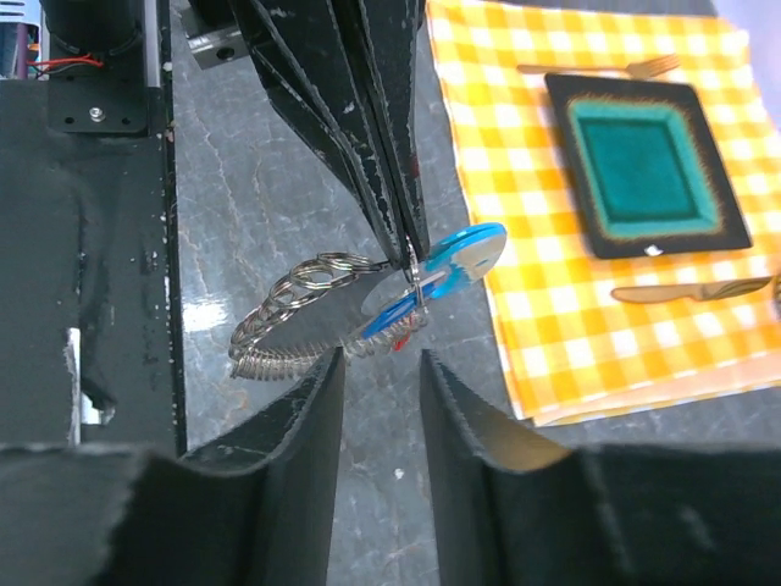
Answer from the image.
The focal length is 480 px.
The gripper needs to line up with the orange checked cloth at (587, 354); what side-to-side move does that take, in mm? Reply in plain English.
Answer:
Approximately 183 mm to the right.
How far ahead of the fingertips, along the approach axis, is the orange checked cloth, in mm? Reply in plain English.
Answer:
156 mm forward.
